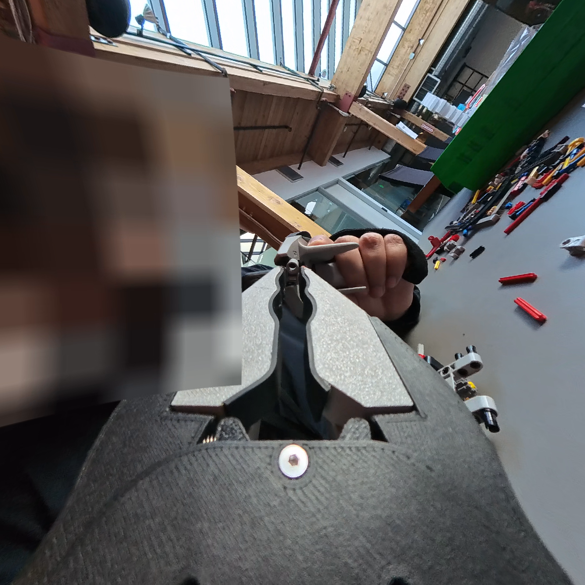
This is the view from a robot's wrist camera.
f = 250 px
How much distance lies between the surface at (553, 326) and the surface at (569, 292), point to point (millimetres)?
23mm

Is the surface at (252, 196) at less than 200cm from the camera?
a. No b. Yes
b. Yes

